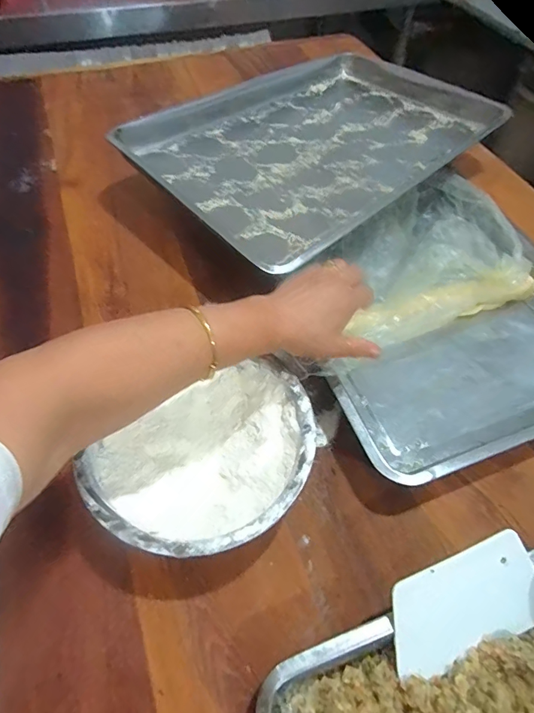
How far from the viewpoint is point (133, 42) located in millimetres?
1325

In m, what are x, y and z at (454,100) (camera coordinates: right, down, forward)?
(0.364, -0.498, 0.855)

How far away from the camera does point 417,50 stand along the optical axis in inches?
65.00

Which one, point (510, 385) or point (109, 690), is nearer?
point (109, 690)

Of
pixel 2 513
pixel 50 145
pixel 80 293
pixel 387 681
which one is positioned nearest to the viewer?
pixel 2 513

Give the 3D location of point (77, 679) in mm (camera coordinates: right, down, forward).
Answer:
(-160, 273, 370)

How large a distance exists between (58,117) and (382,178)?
26.50 inches

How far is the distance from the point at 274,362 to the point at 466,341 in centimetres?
29.1

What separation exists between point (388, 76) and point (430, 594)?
3.082ft

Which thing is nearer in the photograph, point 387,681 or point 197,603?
point 387,681

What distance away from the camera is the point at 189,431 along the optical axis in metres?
0.483

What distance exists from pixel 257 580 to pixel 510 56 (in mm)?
2104

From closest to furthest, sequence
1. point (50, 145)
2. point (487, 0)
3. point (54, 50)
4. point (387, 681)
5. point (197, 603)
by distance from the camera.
point (387, 681)
point (197, 603)
point (50, 145)
point (54, 50)
point (487, 0)

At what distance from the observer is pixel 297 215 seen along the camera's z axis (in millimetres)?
651

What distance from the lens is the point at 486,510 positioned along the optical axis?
0.465 m

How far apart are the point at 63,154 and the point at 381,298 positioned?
64.7cm

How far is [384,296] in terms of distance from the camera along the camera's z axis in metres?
0.598

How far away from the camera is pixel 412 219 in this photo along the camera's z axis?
28.22 inches

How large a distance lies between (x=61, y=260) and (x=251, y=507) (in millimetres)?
460

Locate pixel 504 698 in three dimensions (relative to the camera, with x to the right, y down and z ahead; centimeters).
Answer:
(19.5, 28.0, 35.9)

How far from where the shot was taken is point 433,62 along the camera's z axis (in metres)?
1.683

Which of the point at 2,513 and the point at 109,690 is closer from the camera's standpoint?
the point at 2,513

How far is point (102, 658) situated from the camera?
37.9 cm
